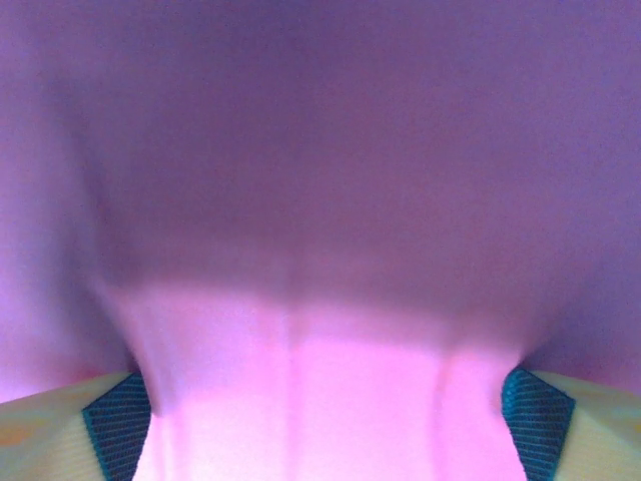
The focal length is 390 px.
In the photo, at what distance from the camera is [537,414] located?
0.261 feet

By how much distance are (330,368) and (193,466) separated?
0.050 m

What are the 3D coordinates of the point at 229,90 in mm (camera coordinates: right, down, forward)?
(-15, -25, 63)

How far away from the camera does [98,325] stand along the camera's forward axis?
0.083 meters

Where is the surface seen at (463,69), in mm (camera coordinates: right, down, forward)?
(22, -27, 61)

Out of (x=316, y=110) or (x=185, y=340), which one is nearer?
(x=316, y=110)

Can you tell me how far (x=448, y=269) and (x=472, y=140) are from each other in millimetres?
25

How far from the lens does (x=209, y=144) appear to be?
0.066 m

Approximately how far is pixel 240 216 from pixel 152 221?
0.017m

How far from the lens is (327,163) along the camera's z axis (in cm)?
6.8

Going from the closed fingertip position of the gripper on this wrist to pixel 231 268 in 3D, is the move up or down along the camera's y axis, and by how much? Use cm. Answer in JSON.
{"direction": "up", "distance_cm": 3.0}

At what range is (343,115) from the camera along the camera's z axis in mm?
64

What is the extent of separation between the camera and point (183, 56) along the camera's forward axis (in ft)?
0.199

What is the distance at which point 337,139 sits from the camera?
66mm

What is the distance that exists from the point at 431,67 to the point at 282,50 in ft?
0.076

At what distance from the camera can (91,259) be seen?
76mm

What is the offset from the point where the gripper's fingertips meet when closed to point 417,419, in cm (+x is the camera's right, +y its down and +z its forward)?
(2.2, 0.8, 0.1)

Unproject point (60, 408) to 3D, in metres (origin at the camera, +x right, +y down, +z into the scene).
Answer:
(-0.048, 0.030, 0.071)

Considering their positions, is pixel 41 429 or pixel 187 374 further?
pixel 187 374

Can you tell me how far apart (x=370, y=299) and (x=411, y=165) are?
2.8 centimetres

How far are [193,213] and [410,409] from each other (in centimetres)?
6.6

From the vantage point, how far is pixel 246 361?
3.42 inches

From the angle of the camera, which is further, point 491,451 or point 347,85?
point 491,451

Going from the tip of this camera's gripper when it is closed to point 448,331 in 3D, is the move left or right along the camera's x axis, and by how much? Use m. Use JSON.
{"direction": "right", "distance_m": 0.025}

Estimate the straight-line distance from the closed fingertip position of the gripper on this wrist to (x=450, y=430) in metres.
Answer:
0.032
